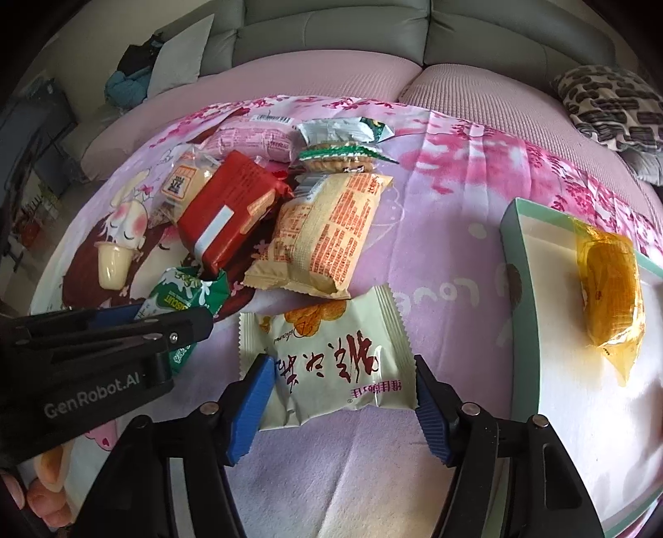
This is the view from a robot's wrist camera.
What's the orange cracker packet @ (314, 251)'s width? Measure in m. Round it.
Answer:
0.05 metres
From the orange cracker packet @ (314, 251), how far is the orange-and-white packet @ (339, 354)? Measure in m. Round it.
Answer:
0.05 metres
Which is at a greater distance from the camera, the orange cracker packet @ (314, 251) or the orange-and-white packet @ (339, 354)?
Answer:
The orange cracker packet
